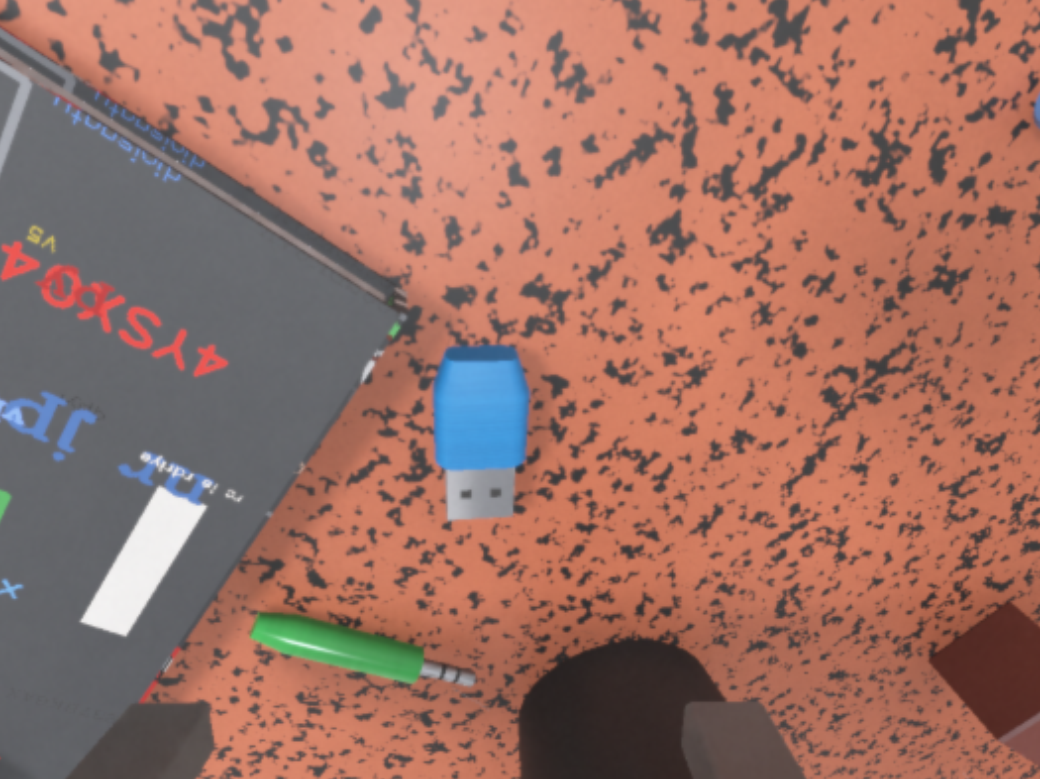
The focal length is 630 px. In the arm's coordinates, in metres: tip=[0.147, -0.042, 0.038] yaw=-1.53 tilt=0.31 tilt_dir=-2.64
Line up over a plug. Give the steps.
Plug: at (351, 649)
Going straight down, the gripper lands at: (439, 596)
Error right in the picture ≈ -0.018 m
Error up in the picture ≈ -0.005 m
Picture right, in the arm's axes = (cos(yaw), sin(yaw)) = (cos(-1.53), sin(-1.53)) = (0.041, -0.999)
Picture up, in the arm's axes = (-sin(yaw), cos(yaw)) = (0.999, 0.041)
Move = error right * picture right + error up * picture up = -0.018 * (0.041, -0.999) + (-0.005) * (0.999, 0.041) = (-0.006, 0.018) m
Goal = tip + move = (0.147, -0.042) + (-0.006, 0.018) = (0.141, -0.024) m
Length of the move = sqrt((-0.006)^2 + 0.018^2) = 0.019 m
Already lined up (within 0.02 m)? 0.019 < 0.02, so yes
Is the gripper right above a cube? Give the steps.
Cube: at (1027, 686)
Going straight down, the gripper lands at: (439, 596)
Error right in the picture ≈ 0.137 m
Error up in the picture ≈ -0.032 m
Picture right, in the arm's axes = (cos(yaw), sin(yaw)) = (cos(-1.53), sin(-1.53)) = (0.041, -0.999)
Picture up, in the arm's axes = (-sin(yaw), cos(yaw)) = (0.999, 0.041)
Move = error right * picture right + error up * picture up = 0.137 * (0.041, -0.999) + (-0.032) * (0.999, 0.041) = (-0.026, -0.138) m
Goal = tip + move = (0.147, -0.042) + (-0.026, -0.138) = (0.121, -0.180) m
Length of the move = sqrt((-0.026)^2 + (-0.138)^2) = 0.140 m
Lined up (within 0.02 m)? 0.140 >= 0.02, so no
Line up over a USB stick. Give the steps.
USB stick: at (480, 429)
Going straight down, the gripper lands at: (439, 596)
Error right in the picture ≈ 0.009 m
Error up in the picture ≈ 0.045 m
Picture right, in the arm's axes = (cos(yaw), sin(yaw)) = (cos(-1.53), sin(-1.53)) = (0.041, -0.999)
Picture up, in the arm's axes = (-sin(yaw), cos(yaw)) = (0.999, 0.041)
Move = error right * picture right + error up * picture up = 0.009 * (0.041, -0.999) + 0.045 * (0.999, 0.041) = (0.045, -0.007) m
Goal = tip + move = (0.147, -0.042) + (0.045, -0.007) = (0.192, -0.049) m
Length of the move = sqrt(0.045^2 + (-0.007)^2) = 0.046 m
Already lined up (within 0.02 m)? 0.046 >= 0.02, so no
